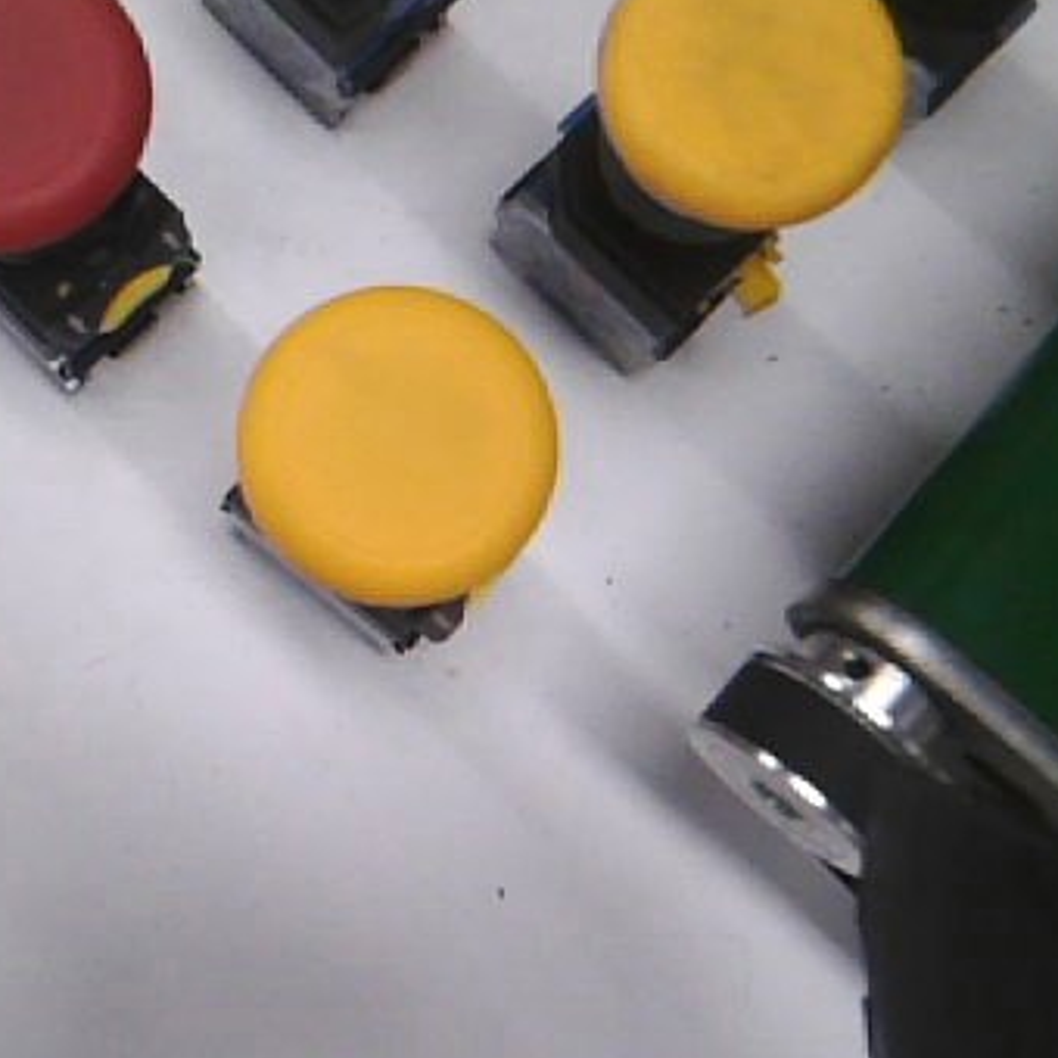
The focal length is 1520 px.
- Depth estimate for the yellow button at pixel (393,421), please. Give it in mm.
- 180 mm
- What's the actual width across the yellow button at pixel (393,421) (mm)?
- 38 mm
